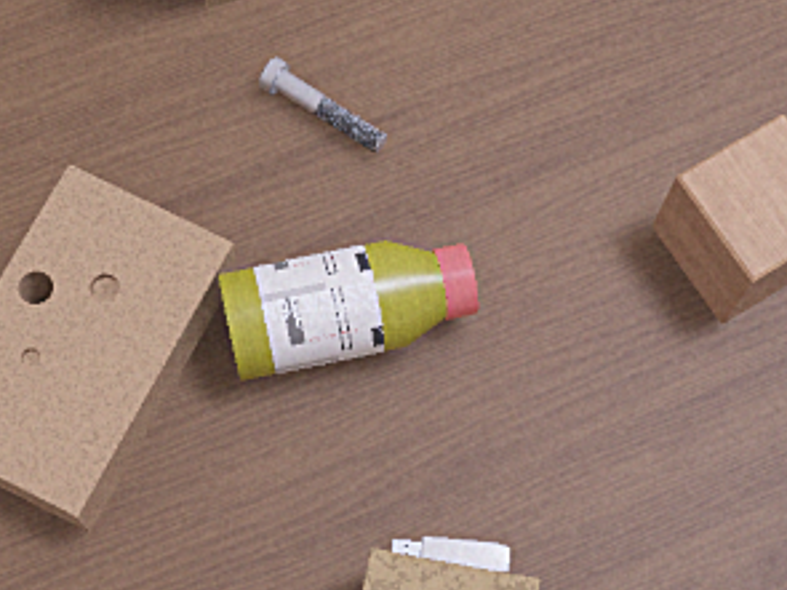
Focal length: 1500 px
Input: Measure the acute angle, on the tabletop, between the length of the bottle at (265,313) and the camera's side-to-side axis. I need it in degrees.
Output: 13
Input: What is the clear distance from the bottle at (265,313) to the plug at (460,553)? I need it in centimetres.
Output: 7.8
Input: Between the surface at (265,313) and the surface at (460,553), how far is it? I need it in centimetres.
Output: 12.6
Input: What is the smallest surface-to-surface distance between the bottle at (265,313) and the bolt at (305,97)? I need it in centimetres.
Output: 5.1
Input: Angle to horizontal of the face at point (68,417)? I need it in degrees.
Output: 0
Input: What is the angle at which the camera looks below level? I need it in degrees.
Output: 69
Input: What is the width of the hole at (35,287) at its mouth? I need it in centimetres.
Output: 1.5
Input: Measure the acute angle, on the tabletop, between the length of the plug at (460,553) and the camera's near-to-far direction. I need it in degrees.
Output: 89
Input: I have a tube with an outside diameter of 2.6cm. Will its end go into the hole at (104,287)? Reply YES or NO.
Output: NO
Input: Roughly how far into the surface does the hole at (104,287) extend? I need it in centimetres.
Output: 0.5
